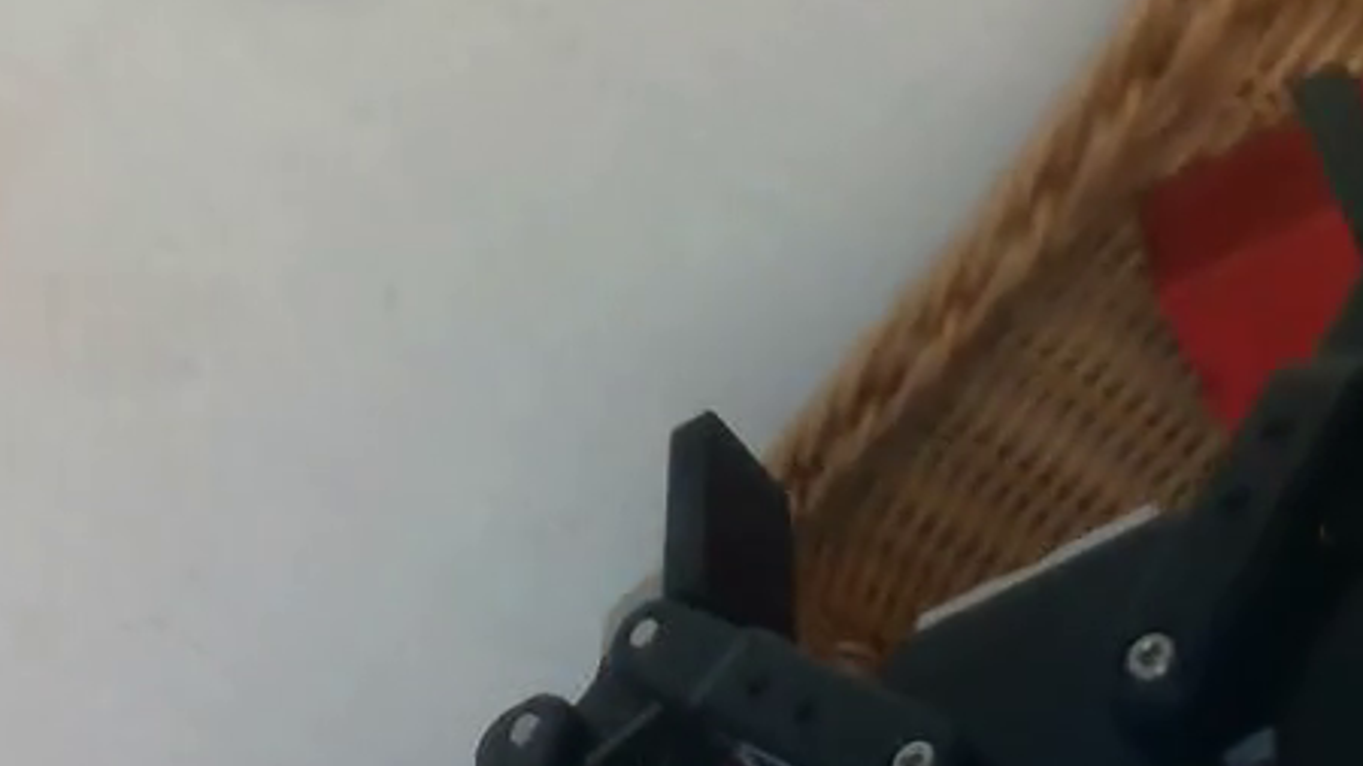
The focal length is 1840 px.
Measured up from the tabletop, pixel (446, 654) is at 0.0cm.
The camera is 36.4cm above the tabletop.
